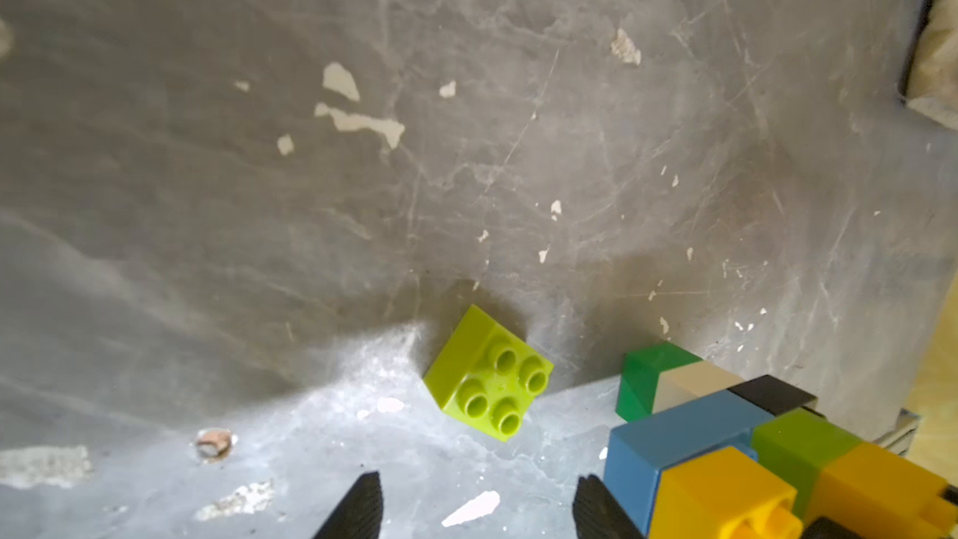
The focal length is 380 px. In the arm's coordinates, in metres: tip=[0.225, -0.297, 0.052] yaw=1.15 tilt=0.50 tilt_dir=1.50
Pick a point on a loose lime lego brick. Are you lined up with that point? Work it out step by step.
Loose lime lego brick: pixel (487, 374)
Going straight down, the gripper lands at: (413, 401)
Offset right in the image ≈ 0.019 m
Offset up in the image ≈ 0.015 m
Image right, in the arm's axes = (cos(yaw), sin(yaw)) = (cos(1.15), sin(1.15)) = (0.408, 0.913)
Image up, in the arm's axes = (-sin(yaw), cos(yaw)) = (-0.913, 0.408)
Move = offset right * image right + offset up * image up = 0.019 * (0.408, 0.913) + 0.015 * (-0.913, 0.408) = (-0.006, 0.023) m
Target = tip + move = (0.225, -0.297) + (-0.006, 0.023) = (0.219, -0.274) m
Length of the move = sqrt((-0.006)^2 + 0.023^2) = 0.024 m
Lined up (within 0.02 m)? 0.024 >= 0.02, so no
